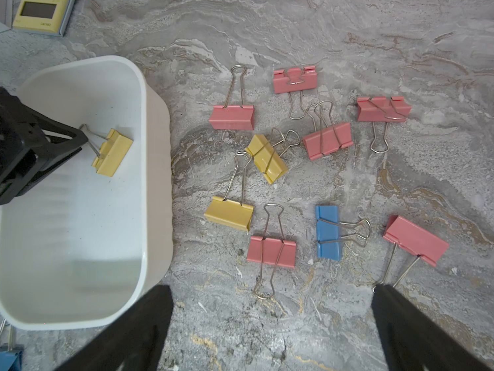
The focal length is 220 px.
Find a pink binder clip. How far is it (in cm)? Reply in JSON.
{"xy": [230, 117], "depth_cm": 26.1}
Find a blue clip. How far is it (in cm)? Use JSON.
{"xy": [329, 250], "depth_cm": 22.8}
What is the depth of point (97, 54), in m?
0.32
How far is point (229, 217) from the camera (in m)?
0.24
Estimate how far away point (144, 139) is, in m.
0.21
